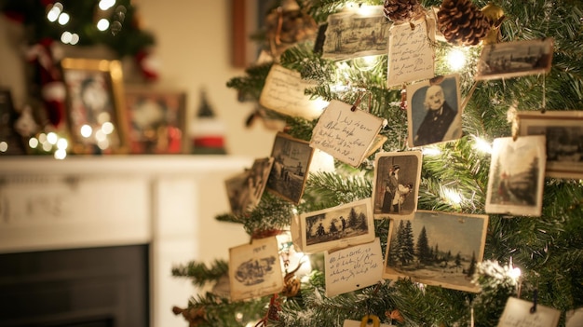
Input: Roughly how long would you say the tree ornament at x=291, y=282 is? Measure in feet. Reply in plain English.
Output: My estimate is 0.2 ft.
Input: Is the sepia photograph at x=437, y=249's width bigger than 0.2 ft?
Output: yes
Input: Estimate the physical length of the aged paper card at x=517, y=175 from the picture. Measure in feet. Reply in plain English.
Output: Best guess, 0.3 ft.
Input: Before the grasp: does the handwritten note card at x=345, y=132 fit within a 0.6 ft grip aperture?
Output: yes
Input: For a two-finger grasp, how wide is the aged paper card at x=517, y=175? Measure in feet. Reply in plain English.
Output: About 0.2 ft across.
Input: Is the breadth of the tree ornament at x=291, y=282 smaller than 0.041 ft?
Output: no
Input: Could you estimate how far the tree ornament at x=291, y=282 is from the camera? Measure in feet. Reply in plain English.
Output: I'd say 4.5 ft.
